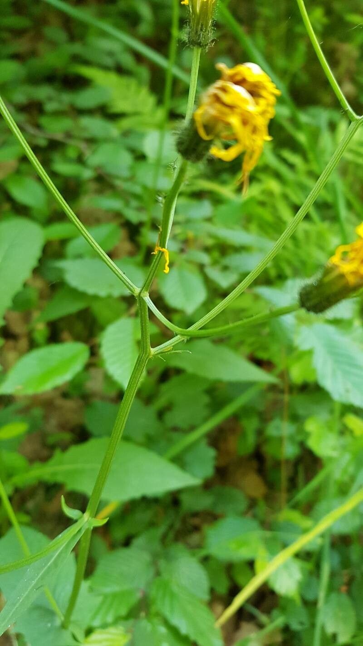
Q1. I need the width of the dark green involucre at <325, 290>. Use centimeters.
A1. 0.7

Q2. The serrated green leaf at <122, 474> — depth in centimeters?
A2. 21.8

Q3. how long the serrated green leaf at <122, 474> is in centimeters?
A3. 6.4

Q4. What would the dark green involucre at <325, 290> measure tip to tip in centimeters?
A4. 1.2

